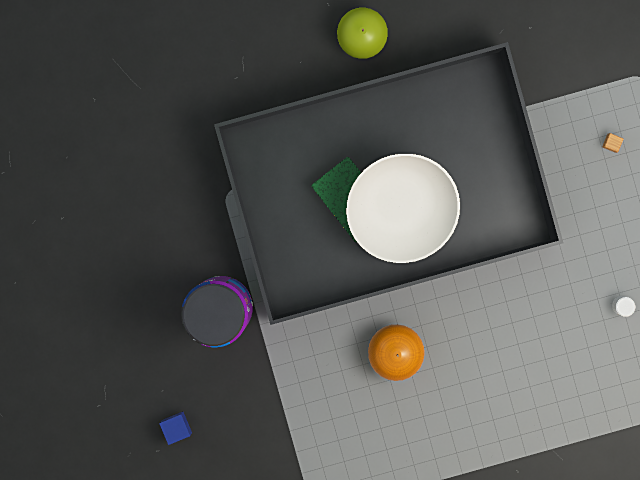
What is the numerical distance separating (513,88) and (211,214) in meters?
0.420

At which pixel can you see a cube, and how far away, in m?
(175, 428), 2.002 m

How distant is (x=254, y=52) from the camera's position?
6.631ft

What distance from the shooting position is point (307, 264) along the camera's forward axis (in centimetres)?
202.3

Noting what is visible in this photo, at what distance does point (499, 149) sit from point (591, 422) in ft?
1.228

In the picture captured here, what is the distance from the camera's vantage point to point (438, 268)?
6.635 feet

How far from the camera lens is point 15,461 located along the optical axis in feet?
6.673

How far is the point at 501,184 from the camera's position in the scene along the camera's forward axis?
202.0cm

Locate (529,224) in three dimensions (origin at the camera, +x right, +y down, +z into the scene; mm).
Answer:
(271, -20, 2021)

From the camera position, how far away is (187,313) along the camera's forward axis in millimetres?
1876

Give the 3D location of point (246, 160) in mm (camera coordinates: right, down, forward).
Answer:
(-95, -103, 2020)

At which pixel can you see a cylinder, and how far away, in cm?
(623, 306), 199.7 cm

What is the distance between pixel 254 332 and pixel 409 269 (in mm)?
217

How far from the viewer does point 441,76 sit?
6.617ft

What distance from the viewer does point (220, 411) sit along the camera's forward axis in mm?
2032

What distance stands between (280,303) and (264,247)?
75mm
